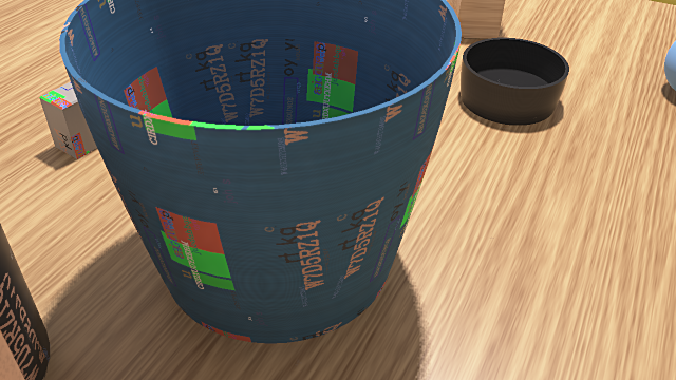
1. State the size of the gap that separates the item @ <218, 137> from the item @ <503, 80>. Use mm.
99 mm
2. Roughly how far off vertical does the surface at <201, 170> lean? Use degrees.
5 degrees
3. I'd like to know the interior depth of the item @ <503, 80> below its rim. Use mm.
19 mm
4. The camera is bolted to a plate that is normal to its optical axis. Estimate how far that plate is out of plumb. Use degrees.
40 degrees
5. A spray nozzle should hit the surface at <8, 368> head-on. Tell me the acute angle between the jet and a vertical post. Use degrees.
90 degrees
